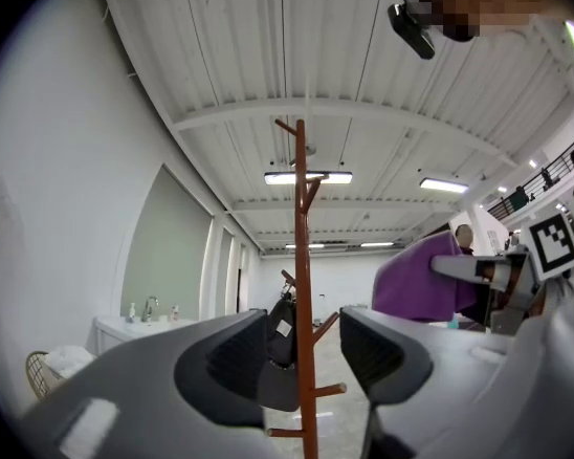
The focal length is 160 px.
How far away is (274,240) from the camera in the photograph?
4.208 meters

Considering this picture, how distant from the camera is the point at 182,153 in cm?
180.4

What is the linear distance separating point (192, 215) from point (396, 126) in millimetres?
3035

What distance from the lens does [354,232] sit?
412.0 cm

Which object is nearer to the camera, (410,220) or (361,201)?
(361,201)

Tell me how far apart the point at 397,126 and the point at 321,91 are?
100.3 cm

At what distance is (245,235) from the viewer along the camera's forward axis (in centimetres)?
402.4

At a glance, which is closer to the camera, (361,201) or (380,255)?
(361,201)

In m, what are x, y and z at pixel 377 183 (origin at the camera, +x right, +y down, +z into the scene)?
(1.554, -0.808, 2.417)

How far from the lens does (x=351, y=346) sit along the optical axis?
90 millimetres

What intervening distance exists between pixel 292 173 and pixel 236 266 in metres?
2.563

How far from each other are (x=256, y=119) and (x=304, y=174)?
1601 millimetres

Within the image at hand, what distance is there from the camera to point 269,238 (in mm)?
4234

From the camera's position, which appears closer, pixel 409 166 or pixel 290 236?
pixel 409 166

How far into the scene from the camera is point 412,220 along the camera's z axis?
347.5 centimetres

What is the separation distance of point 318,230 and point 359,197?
5.141ft

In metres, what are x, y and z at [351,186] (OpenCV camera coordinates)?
(1.098, -0.760, 2.528)

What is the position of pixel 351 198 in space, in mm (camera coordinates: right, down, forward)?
(1237, -609, 2864)

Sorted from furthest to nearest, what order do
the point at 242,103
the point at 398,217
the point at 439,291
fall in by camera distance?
the point at 398,217
the point at 242,103
the point at 439,291

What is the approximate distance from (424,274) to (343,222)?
373.4 centimetres

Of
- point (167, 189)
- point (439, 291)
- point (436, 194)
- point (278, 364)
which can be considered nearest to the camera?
point (439, 291)

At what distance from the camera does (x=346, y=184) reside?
2503 mm

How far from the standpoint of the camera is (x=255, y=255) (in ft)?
14.156
